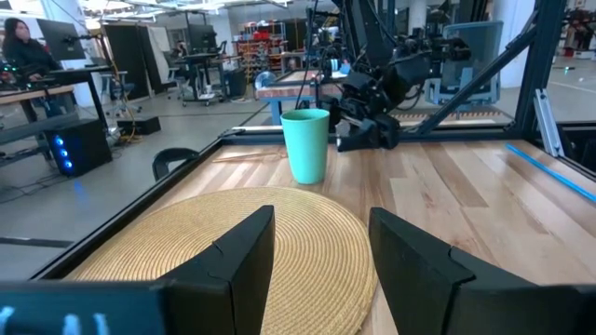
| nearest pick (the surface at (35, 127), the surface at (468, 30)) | the surface at (468, 30) |
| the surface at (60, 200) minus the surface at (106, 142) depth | -0.74 metres |
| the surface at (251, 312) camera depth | 0.07 metres |
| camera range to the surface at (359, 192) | 0.51 metres |
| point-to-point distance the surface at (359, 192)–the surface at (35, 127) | 3.47 metres |
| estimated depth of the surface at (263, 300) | 0.09 metres |
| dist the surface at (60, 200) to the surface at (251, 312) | 3.12 metres |
